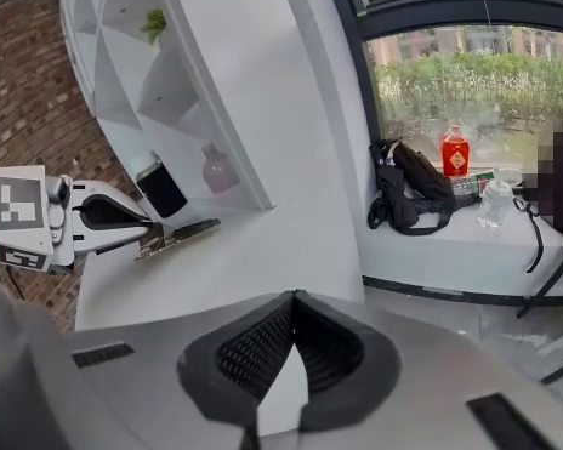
The depth offset of the surface at (450, 100) relative to the surface at (279, 328) is 12.2 in.
The depth offset of the surface at (299, 135) relative to the surface at (259, 336) is 7.5 in.
The depth offset of the surface at (244, 214) relative to the surface at (181, 51) is 5.1 in.
In this image, the depth of the surface at (140, 229) is roughly 8.2 in.
The segment joining the surface at (450, 100) and the surface at (244, 214) has a length of 31.4 in.
Between the surface at (299, 135) and the surface at (181, 51), the distance is 7.8 in.
